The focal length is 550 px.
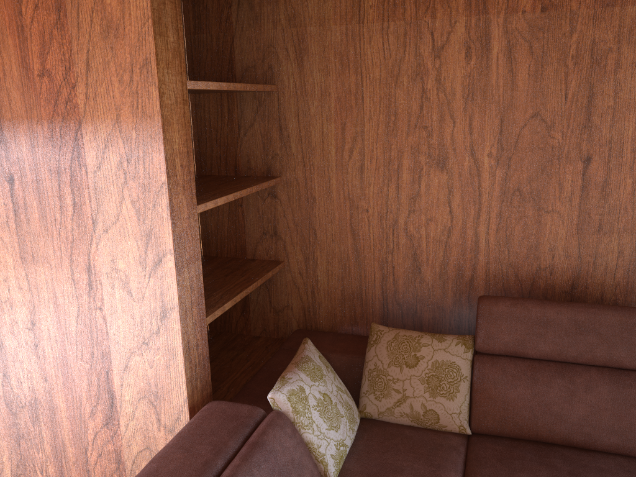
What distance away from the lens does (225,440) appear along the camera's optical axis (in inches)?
60.5

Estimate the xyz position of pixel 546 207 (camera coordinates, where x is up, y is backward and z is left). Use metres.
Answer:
(0.13, -2.07, -0.83)

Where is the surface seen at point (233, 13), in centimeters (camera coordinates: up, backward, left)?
(93, -226, 38)

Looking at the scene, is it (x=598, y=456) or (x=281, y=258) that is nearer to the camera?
(x=598, y=456)

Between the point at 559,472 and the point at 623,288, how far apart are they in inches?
29.2

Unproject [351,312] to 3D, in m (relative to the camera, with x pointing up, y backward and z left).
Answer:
(-0.31, -2.42, -0.11)

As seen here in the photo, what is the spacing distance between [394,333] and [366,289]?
1.05 feet

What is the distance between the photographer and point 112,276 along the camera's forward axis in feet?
5.62

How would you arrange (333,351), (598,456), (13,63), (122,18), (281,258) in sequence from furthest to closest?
(281,258) → (333,351) → (598,456) → (13,63) → (122,18)

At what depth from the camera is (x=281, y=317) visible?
2.54 metres

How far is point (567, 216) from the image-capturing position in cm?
206

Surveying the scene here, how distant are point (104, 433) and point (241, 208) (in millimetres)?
1061

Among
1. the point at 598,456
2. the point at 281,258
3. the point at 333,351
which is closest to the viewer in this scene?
the point at 598,456

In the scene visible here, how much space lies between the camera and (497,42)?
6.51 ft

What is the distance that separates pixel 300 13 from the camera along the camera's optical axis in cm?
218

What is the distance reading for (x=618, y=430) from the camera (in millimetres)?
1819

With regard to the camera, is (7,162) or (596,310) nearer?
(7,162)

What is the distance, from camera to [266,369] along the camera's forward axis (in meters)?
2.12

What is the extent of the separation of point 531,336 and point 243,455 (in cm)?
109

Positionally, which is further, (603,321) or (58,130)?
(603,321)

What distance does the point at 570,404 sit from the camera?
73.8 inches

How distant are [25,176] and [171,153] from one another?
0.52 m

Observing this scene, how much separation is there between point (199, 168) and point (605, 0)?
1705 mm
